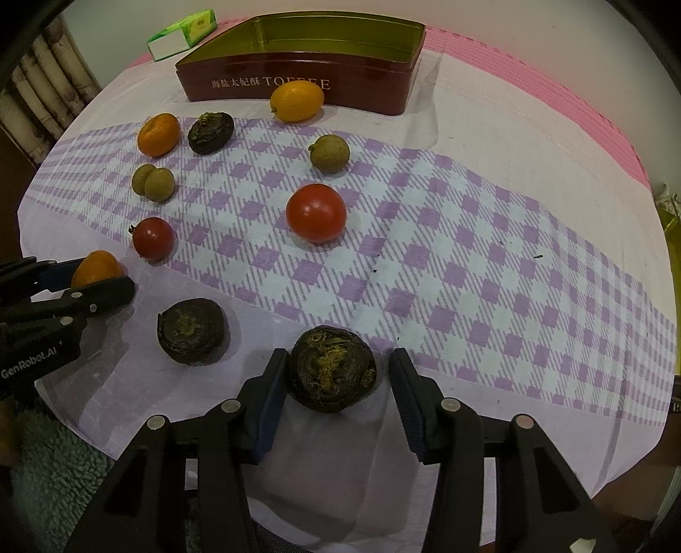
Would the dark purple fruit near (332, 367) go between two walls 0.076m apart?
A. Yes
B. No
A.
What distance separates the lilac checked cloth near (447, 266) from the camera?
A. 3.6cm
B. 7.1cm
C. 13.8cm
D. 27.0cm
C.
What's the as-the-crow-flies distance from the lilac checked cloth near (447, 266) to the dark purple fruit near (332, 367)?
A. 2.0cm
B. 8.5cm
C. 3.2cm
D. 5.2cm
B.
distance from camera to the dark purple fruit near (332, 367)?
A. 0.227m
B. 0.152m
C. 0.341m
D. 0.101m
D.
